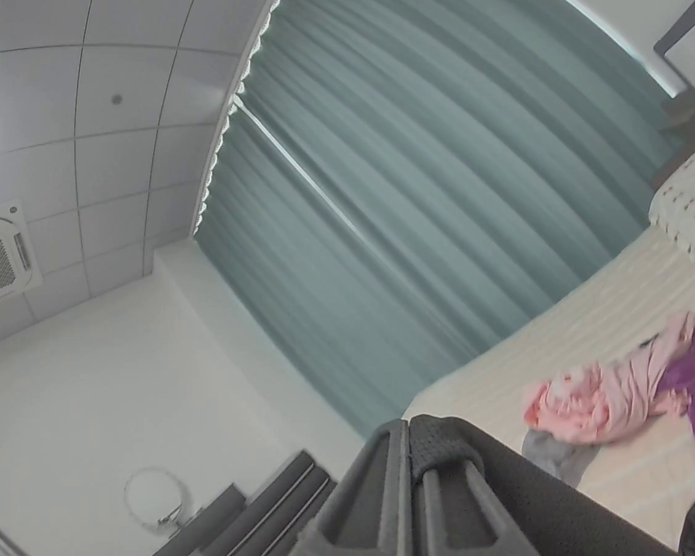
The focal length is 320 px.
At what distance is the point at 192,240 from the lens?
334.7 centimetres

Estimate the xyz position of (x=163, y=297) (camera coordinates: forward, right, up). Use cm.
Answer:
(316.6, -192.4, -21.9)

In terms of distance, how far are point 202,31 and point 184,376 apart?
277.0cm

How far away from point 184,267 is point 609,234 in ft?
11.451

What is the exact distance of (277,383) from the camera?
2900 millimetres

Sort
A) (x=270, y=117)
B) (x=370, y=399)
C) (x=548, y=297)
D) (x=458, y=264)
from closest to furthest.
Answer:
(x=548, y=297) → (x=458, y=264) → (x=270, y=117) → (x=370, y=399)

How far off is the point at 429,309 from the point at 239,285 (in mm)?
1987

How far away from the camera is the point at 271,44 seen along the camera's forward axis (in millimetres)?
1903

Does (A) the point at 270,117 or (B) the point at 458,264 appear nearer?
(B) the point at 458,264

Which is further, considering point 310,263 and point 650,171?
point 310,263

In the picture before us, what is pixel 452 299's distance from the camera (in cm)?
180.8

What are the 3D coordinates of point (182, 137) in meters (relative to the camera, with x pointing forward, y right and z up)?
(2.295, -1.335, 1.079)

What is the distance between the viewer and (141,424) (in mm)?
2424

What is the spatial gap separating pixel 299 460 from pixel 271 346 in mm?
1082

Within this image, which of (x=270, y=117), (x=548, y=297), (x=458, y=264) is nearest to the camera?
(x=548, y=297)

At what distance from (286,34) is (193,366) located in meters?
2.861

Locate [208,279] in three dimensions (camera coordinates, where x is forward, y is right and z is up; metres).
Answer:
(3.188, -1.425, -0.024)

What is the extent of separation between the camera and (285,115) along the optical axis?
2051 millimetres

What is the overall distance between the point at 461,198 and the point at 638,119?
0.950 metres

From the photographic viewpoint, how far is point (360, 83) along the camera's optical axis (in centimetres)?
164.8

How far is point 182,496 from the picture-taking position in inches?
87.96

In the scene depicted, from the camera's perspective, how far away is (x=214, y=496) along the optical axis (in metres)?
2.338
